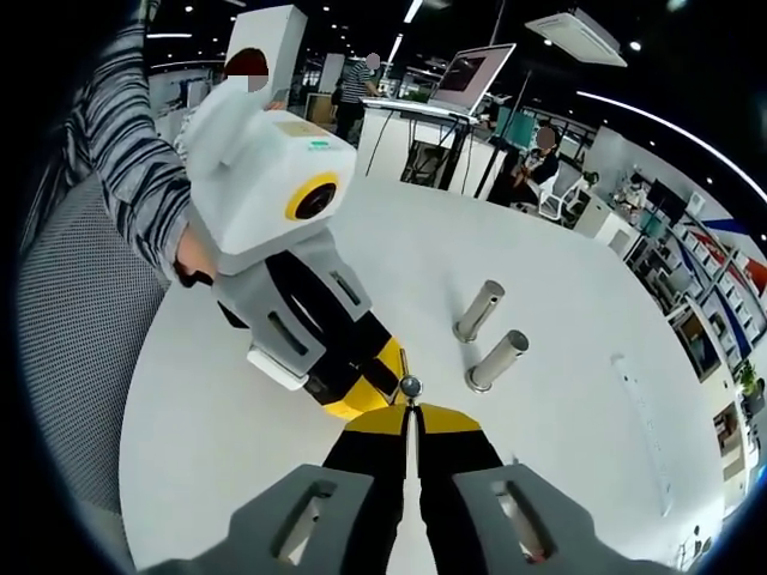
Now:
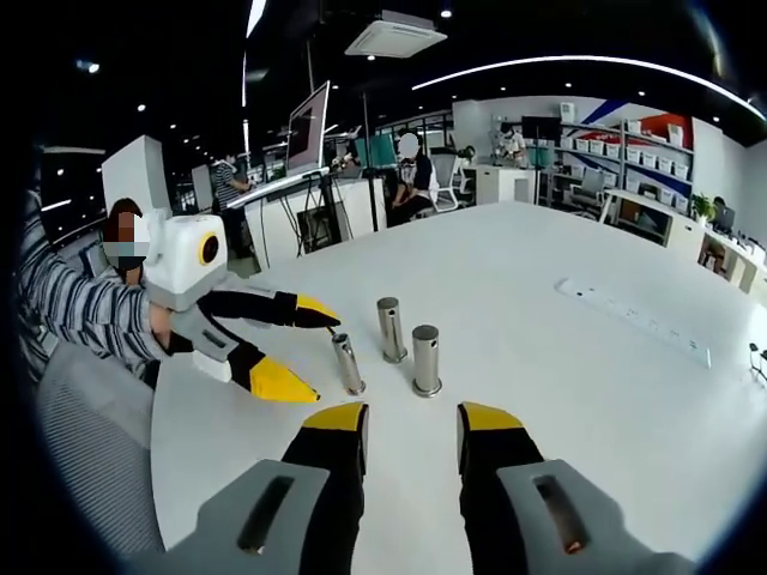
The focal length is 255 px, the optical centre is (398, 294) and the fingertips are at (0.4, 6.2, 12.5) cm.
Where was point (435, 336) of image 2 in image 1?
[524, 348]
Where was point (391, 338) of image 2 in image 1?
[474, 317]
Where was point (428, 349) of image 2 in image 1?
[510, 355]
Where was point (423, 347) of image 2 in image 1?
[509, 352]
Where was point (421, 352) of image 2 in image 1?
[503, 354]
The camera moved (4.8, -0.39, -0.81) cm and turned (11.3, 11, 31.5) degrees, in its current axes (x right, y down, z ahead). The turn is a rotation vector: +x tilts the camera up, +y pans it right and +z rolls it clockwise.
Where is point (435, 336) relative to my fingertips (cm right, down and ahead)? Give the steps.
Same point in image 1: (524, 348)
Lens distortion: too large to triangulate
Estimated depth ~ 18.1 cm
Right of the camera = (x - centre x) * depth / focal length = (435 - 398) * 18.1 / 255 = 2.6 cm
Down from the camera = (y - centre y) * depth / focal length = (336 - 294) * 18.1 / 255 = 3.0 cm
Offset = (right, down, depth) - fingertips = (2.6, 3.0, 18.1) - (0.4, 6.2, 12.5) = (2.2, -3.2, 5.6) cm
Between the fingers? no
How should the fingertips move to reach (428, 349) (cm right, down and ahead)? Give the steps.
Same point in image 1: (510, 355)
Lens distortion: too large to triangulate
Estimated depth ~ 18.3 cm
Right of the camera = (x - centre x) * depth / focal length = (428 - 398) * 18.3 / 255 = 2.2 cm
Down from the camera = (y - centre y) * depth / focal length = (349 - 294) * 18.3 / 255 = 3.9 cm
Offset = (right, down, depth) - fingertips = (2.2, 3.9, 18.3) - (0.4, 6.2, 12.5) = (1.8, -2.3, 5.8) cm
Between the fingers? no
